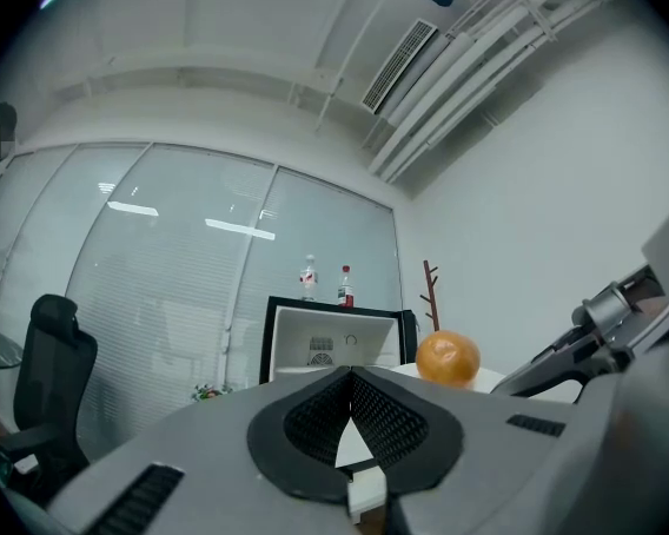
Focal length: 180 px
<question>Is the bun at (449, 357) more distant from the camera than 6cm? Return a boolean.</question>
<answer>true</answer>
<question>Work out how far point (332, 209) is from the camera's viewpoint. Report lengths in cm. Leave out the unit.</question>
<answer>131.1</answer>
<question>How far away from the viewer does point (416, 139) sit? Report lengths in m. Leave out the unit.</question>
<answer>1.265</answer>
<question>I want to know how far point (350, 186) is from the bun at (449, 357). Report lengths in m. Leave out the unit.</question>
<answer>1.535</answer>
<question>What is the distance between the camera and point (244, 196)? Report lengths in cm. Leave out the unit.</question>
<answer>106.9</answer>
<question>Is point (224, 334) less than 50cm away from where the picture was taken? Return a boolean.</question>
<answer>false</answer>
